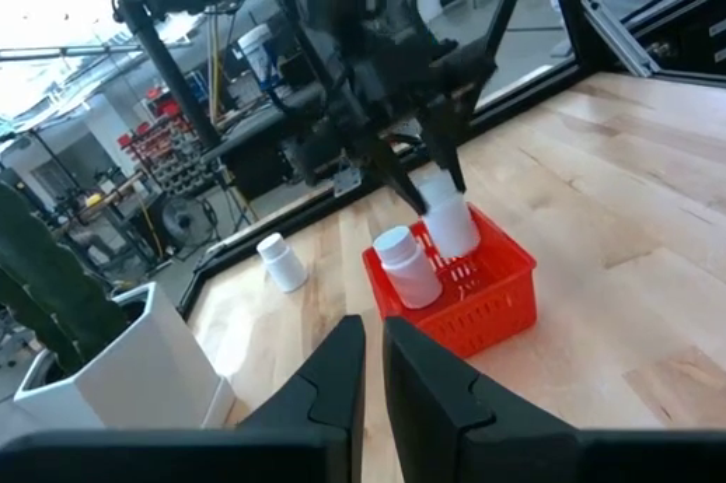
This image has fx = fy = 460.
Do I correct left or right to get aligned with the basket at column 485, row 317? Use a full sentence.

Relative to the end effector, the basket at column 485, row 317 falls on the right.

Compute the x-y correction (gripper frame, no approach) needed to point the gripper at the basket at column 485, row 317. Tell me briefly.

Go 10.3 centimetres to the right and 10.2 centimetres down.

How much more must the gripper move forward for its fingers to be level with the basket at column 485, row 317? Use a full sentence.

The axial distance from the jaws to the basket at column 485, row 317 is 20.5 centimetres.

